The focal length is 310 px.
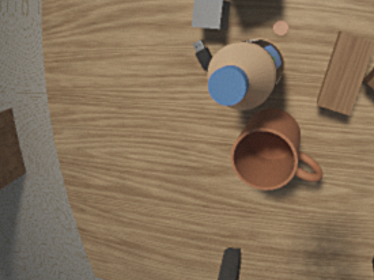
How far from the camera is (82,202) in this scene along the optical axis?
570mm

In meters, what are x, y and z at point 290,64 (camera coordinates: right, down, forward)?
(0.120, -0.092, 0.344)

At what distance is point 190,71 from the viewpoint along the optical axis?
1.299 feet

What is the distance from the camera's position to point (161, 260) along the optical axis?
54.9 centimetres

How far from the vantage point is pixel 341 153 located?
0.355 meters

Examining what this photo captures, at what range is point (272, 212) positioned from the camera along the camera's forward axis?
0.424 meters

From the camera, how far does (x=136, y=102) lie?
444 mm

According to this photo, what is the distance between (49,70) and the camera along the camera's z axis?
19.32 inches

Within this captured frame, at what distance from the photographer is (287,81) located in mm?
352
